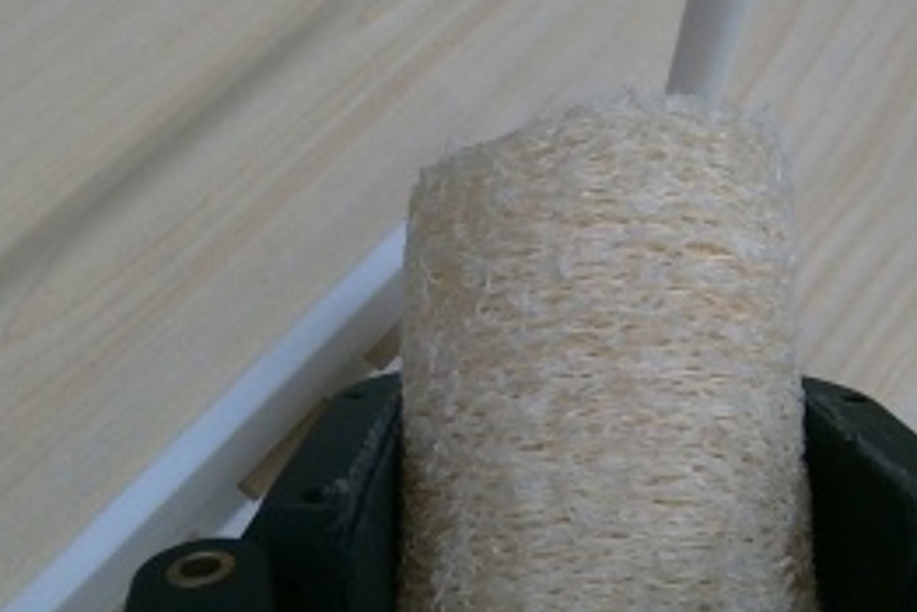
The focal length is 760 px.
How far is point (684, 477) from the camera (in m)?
0.066
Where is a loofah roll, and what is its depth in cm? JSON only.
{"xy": [607, 603], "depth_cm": 6.3}
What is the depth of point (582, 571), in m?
0.064
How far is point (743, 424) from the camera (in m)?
0.069
